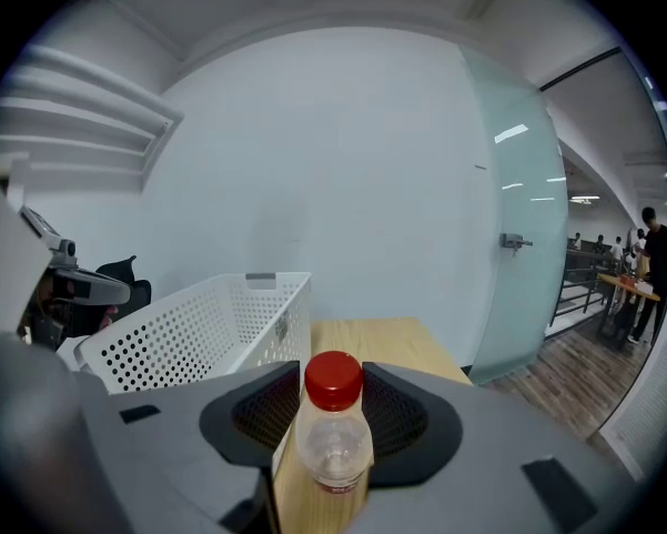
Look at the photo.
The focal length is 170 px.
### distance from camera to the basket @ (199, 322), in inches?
11.7 in

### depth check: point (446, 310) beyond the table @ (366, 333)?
yes

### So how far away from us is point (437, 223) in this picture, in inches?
30.0 in

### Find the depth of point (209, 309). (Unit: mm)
333 mm

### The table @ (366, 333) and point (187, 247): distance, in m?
1.164 m

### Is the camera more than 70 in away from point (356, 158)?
no

